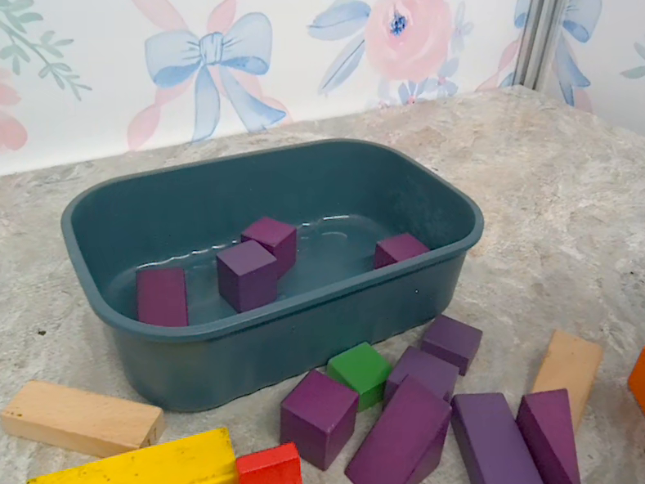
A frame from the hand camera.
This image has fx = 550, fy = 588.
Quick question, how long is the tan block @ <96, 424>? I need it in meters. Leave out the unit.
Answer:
0.077
